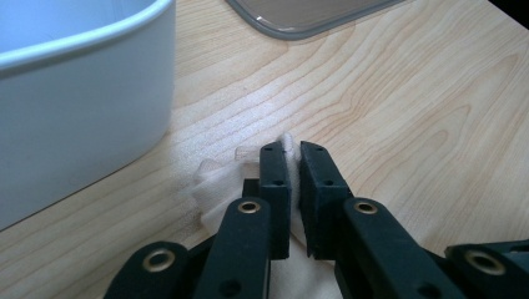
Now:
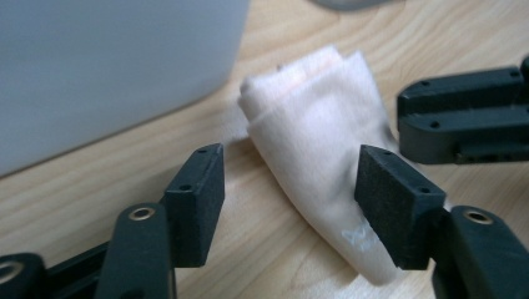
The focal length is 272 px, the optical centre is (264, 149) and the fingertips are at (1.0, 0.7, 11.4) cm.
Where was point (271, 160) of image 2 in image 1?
[210, 228]
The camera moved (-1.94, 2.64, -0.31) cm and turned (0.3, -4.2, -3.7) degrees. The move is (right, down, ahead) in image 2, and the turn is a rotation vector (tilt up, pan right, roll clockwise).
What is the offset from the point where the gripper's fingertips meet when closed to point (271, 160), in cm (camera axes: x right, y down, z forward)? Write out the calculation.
Same point in image 1: (210, 228)
Lens distortion: small
With the camera's turn undone = (210, 228) rotated by (-0.3, 4.2, 3.7) degrees = (225, 226)
Shift in y = 226 - 160 = 66 px
Pixels from centre = 226 - 149 = 77 px
Depth = (focal length * move down - pixels from centre * move ahead) / shift = (272 * 2.64 - 77 * (-0.31)) / 66 = (718.08 - (-23.87)) / 66 = 741.95 / 66 = 11.2 cm
Right of the camera = (x - centre x) * depth / focal length = (271 - 264) * 11.2 / 272 = 0.3 cm
Down from the camera = (y - centre y) * depth / focal length = (160 - 149) * 11.2 / 272 = 0.5 cm
Offset = (right, down, depth) - fingertips = (0.3, 0.5, 11.2) - (1.0, 0.7, 11.4) = (-0.7, -0.2, -0.2) cm
If I closed now, would that point be between the fingertips? yes
